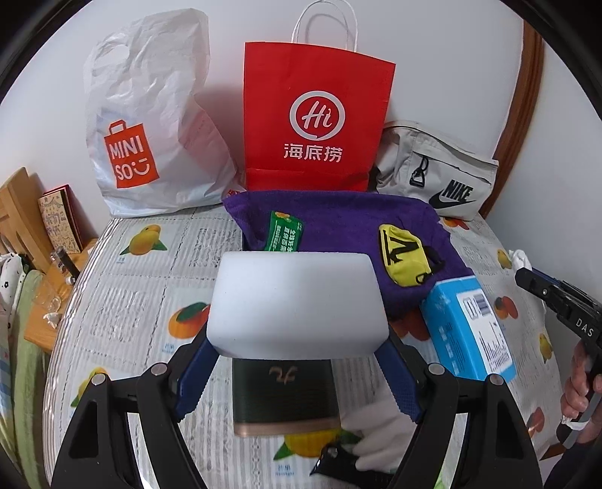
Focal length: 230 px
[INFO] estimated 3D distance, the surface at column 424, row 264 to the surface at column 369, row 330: 24.6 centimeters.
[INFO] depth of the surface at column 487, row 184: 39.5 centimeters.
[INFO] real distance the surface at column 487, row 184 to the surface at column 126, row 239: 76.2 centimeters.
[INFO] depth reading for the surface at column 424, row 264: 28.9 centimeters.
